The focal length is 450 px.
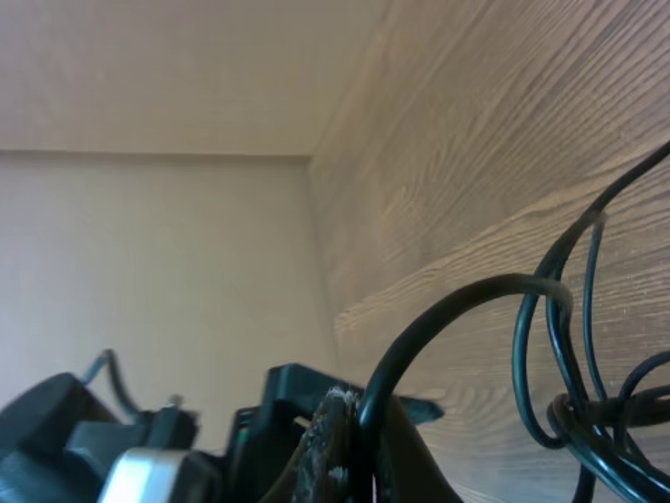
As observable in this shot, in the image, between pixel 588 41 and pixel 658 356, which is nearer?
pixel 658 356

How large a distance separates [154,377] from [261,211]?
42.5 cm

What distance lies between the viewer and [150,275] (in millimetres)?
995

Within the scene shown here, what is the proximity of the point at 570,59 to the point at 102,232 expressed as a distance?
95.0 cm

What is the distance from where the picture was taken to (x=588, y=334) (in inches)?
13.80

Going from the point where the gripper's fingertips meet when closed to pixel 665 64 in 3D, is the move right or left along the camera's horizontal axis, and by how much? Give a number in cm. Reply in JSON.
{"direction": "right", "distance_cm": 20.6}

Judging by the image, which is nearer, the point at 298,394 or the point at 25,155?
the point at 298,394

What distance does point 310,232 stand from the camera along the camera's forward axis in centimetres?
111.0

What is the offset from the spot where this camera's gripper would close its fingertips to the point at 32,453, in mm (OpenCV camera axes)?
(-139, 53, 113)

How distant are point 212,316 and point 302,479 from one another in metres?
0.978

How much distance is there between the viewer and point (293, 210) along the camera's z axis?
3.666 feet

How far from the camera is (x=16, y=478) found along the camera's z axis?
0.674 ft

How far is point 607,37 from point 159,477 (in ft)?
1.243

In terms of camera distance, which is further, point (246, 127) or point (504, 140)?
point (246, 127)

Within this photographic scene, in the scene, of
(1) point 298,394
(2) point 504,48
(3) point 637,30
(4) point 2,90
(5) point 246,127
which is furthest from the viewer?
(5) point 246,127

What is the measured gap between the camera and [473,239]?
492 millimetres

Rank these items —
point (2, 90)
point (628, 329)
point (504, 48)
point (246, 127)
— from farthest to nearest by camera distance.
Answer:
point (246, 127)
point (2, 90)
point (504, 48)
point (628, 329)

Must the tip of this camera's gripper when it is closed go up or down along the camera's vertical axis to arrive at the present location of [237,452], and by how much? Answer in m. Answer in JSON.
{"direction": "down", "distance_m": 0.061}

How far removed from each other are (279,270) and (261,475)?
2.822 feet

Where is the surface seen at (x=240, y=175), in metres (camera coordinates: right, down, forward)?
(-0.223, -0.183, 1.111)

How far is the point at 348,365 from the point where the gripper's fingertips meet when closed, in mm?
894

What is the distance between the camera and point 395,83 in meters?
0.638

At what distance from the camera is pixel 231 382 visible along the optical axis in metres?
0.968

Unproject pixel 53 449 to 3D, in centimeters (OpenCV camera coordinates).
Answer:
(-12.5, 8.8, 21.3)

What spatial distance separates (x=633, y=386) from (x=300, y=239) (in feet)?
2.793

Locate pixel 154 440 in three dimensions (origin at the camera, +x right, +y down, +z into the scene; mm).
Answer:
(-67, 71, 175)

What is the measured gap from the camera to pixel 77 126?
877mm
